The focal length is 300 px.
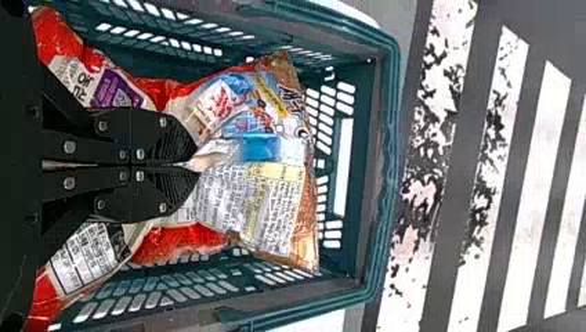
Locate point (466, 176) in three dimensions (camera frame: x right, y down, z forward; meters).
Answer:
(1.127, 0.077, 1.939)

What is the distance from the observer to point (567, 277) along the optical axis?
3.123 metres

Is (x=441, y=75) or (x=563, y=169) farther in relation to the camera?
(x=563, y=169)

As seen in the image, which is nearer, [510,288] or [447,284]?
[447,284]

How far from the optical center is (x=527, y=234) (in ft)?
8.253

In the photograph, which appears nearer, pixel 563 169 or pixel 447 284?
pixel 447 284

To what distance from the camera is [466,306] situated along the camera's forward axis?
2119mm

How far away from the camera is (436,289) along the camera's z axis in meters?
1.893

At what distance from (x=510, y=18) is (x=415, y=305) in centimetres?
199.6

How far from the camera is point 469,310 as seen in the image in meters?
2.140

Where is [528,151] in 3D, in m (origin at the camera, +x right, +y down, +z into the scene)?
(1.874, -0.105, 2.363)

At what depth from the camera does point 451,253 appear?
6.379 feet

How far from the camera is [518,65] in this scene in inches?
84.30

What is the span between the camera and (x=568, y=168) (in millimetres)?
2838

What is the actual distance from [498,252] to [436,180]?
1.056 m

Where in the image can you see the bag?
(277,213)

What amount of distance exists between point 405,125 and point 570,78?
220.2cm

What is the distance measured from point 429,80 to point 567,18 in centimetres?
187.0
